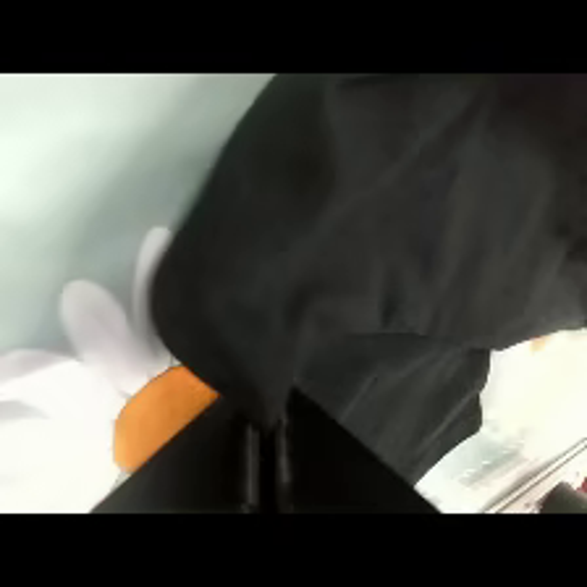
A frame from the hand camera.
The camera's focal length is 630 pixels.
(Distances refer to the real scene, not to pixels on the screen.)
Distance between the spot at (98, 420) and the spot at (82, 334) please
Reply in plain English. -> About 3 cm apart.
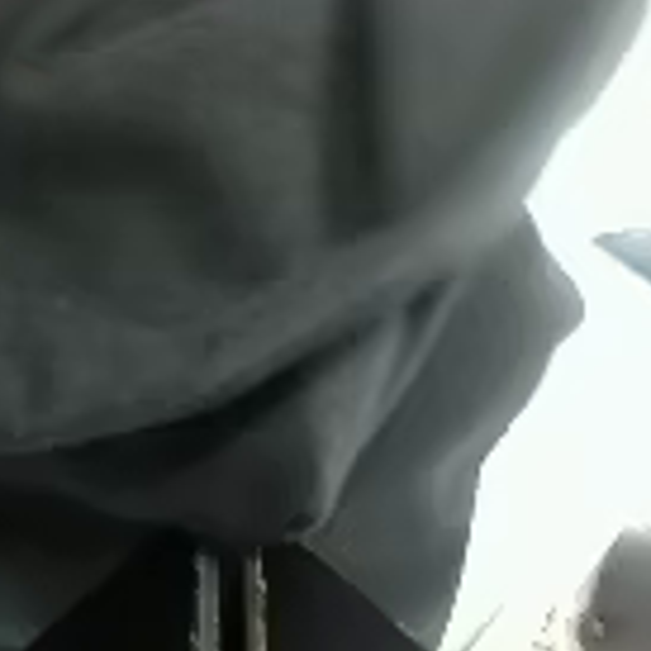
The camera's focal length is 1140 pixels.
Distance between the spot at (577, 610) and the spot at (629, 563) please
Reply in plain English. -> About 4 cm apart.
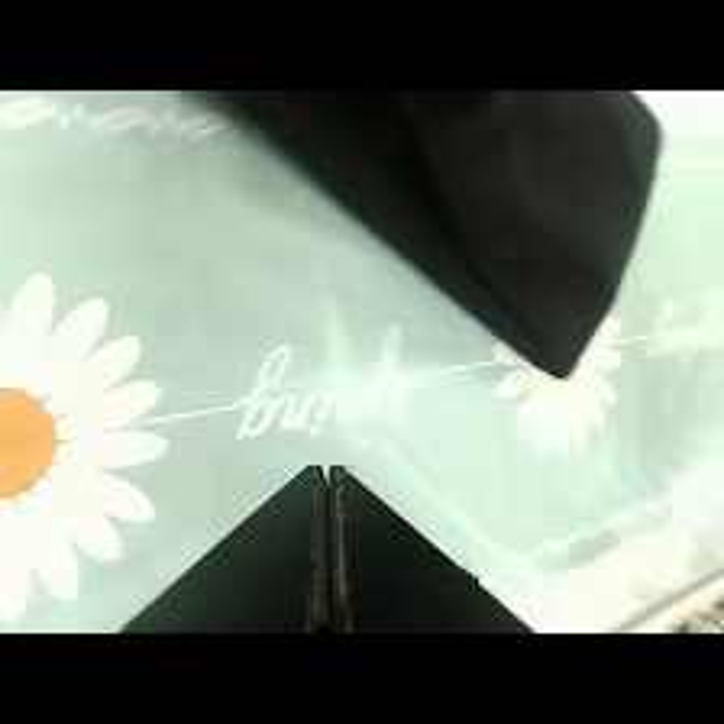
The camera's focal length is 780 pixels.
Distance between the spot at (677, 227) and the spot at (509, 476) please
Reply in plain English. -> About 23 cm apart.
